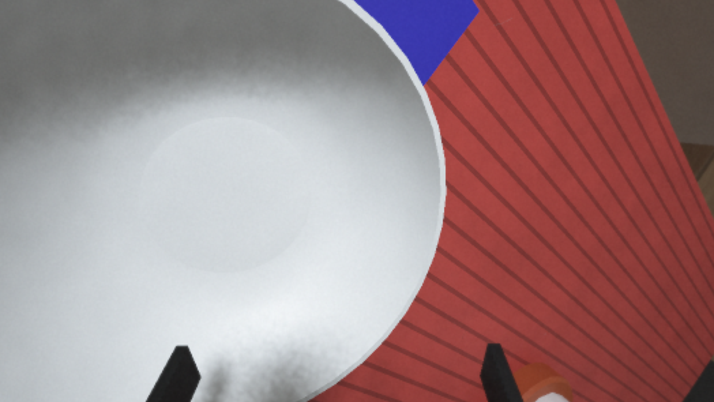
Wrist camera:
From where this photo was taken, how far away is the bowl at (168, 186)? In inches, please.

5.8 inches

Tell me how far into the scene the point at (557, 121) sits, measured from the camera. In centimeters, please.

23.8 centimeters

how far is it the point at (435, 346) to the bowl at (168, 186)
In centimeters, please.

20.9 centimeters

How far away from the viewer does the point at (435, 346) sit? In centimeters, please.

25.1 centimeters

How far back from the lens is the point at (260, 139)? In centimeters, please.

15.6 centimeters

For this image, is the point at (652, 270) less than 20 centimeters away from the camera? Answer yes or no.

no

